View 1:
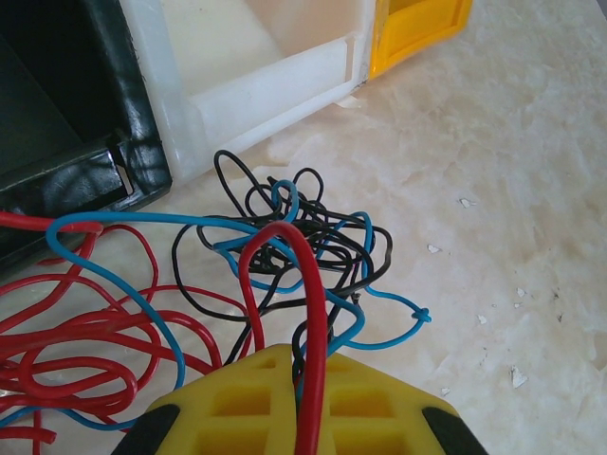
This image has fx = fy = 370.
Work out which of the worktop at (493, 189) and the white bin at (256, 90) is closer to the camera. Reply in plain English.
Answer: The white bin is closest.
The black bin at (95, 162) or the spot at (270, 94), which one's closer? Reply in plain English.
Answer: It's the black bin at (95, 162).
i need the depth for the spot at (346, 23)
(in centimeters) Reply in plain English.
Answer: Maybe 17.6 cm.
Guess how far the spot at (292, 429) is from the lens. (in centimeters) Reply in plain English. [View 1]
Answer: That's 5.8 cm.
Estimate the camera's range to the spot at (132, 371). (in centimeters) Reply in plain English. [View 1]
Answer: 13.9 cm.
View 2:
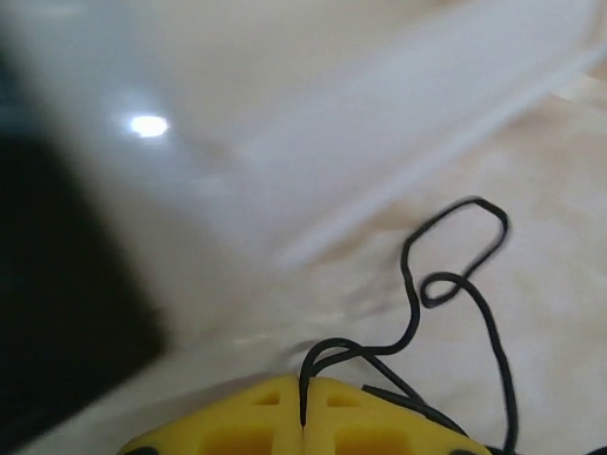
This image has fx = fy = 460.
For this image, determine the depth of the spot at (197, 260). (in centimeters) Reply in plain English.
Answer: Depth: 9.8 cm.
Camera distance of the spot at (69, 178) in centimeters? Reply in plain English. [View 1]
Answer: About 11.0 cm.
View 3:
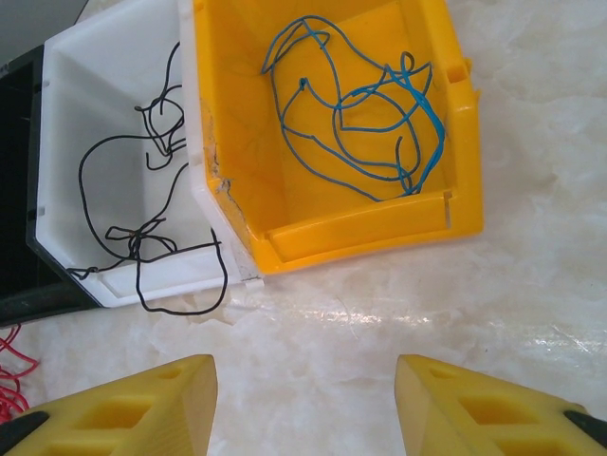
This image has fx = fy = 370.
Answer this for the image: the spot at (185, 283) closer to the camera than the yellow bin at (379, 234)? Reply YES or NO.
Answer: NO
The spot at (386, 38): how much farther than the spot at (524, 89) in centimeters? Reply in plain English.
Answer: by 3.3 cm
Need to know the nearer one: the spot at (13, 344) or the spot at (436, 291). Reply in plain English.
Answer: The spot at (436, 291) is closer.
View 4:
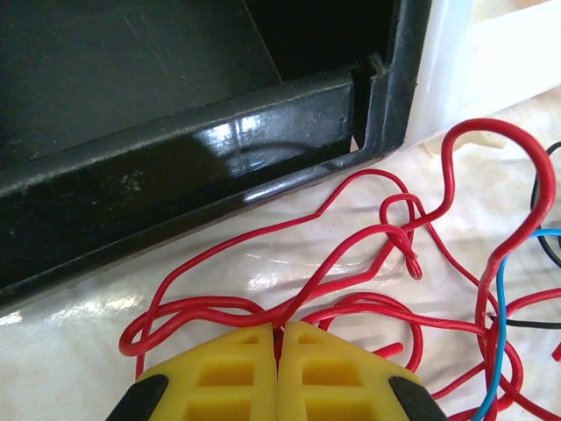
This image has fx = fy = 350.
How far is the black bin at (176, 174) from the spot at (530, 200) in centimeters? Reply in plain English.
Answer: About 14.2 cm.
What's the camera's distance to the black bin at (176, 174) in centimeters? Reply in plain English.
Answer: Depth: 7.1 cm.
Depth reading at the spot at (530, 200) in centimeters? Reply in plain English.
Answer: About 13.9 cm.
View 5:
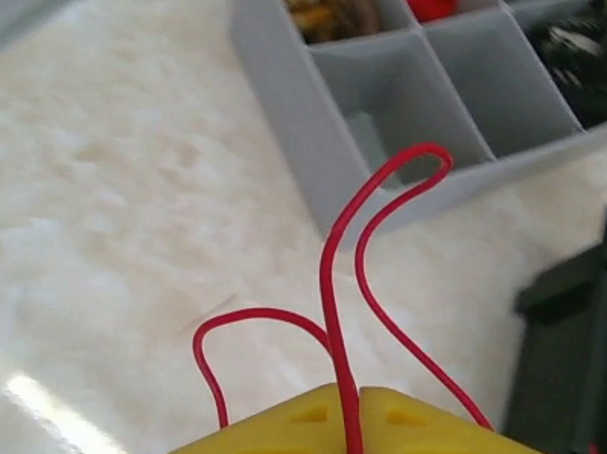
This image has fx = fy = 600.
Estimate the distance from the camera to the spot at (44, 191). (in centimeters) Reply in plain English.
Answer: Around 29.9 cm.
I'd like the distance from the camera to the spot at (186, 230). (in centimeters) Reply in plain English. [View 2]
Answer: 9.9 cm.
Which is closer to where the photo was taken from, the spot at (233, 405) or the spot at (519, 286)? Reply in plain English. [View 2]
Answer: The spot at (233, 405) is closer.
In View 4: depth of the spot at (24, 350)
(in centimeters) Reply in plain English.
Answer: Close to 9.2 cm.
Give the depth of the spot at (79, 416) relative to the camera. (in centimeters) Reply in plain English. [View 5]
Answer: Its depth is about 26.7 cm.
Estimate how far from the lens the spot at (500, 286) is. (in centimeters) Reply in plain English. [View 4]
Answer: Depth: 11.0 cm.
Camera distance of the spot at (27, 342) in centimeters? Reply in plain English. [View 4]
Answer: The spot at (27, 342) sits about 9.2 cm away.
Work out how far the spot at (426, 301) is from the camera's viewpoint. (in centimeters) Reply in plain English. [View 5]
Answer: I'd say 32.4 cm.
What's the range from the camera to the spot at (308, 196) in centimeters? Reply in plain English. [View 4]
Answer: It's roughly 11.8 cm from the lens.
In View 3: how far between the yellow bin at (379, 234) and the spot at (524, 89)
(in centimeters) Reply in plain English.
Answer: Estimated: 12.3 cm.
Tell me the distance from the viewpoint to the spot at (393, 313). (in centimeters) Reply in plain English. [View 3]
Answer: That's 21.5 cm.
